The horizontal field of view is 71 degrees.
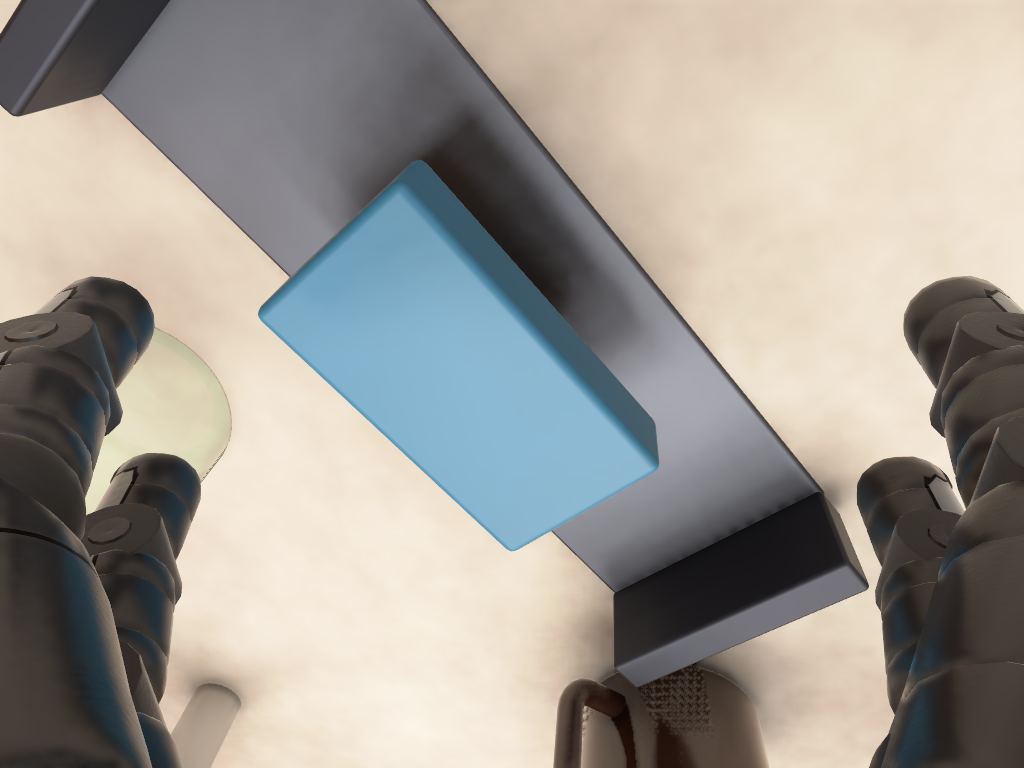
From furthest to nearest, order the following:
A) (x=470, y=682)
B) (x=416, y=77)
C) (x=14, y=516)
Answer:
(x=470, y=682), (x=416, y=77), (x=14, y=516)

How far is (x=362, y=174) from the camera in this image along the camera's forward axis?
0.769 ft

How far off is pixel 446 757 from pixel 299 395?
0.784 feet

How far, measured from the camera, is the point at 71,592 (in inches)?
2.40

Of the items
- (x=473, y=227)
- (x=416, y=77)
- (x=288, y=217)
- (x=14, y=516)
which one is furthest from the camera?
(x=288, y=217)

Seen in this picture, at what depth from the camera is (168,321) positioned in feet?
0.901

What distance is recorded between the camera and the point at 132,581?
0.367ft

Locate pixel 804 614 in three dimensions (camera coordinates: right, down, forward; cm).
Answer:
(10.5, 8.3, 25.7)

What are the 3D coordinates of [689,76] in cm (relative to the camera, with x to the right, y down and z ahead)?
(5.2, -9.0, 21.0)

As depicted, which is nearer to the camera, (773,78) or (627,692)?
(773,78)

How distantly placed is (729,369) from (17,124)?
259 mm

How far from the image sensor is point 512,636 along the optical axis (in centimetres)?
34.3

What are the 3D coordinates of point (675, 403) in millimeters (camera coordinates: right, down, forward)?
(60, 7, 265)

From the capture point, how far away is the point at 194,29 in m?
0.218

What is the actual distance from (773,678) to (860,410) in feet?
0.492

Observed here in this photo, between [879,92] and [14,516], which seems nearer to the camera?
[14,516]

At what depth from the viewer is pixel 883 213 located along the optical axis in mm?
223

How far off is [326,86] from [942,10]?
0.580 ft

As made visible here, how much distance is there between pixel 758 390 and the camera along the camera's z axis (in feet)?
0.853

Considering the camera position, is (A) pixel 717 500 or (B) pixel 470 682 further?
(B) pixel 470 682

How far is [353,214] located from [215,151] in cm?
4.9

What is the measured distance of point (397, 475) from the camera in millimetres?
300
